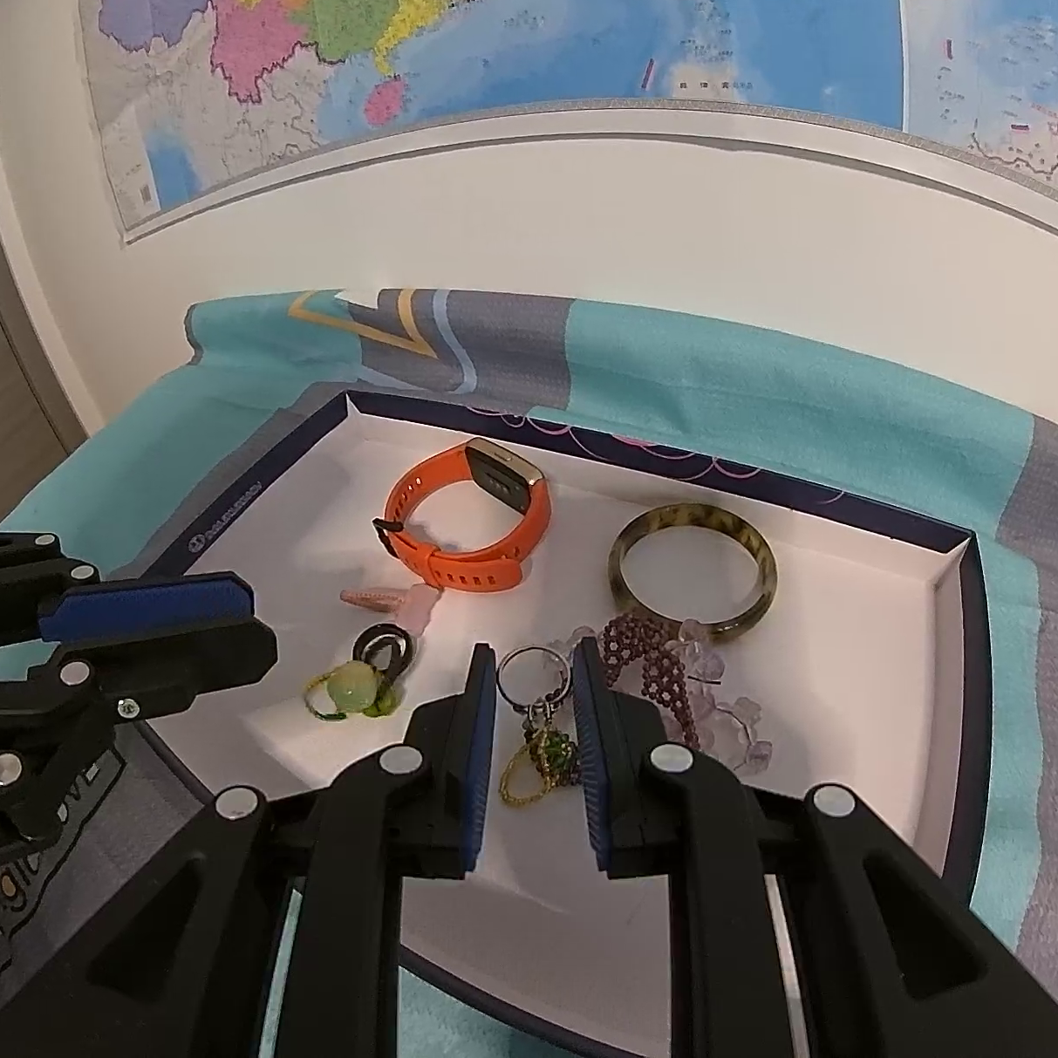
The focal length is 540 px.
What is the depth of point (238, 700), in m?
0.172
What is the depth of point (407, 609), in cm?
18.9
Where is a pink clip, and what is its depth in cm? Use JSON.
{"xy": [413, 603], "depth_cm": 19.0}
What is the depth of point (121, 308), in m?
0.582
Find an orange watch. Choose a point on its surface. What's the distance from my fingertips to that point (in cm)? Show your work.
Where the fingertips would meet: at (534, 674), depth ≈ 12.9 cm
Orange watch: at (495, 568), depth ≈ 18.6 cm
Forward = object depth - fingertip depth = 18.6 - 12.9 = 5.7 cm
Right of the fingertips ≈ -1.3 cm
Down from the fingertips ≈ -2.2 cm
Straight-line distance = sqrt(forward^2 + right^2 + down^2) = sqrt(5.7^2 + (-1.3)^2 + (-2.2)^2) = 6.2 cm
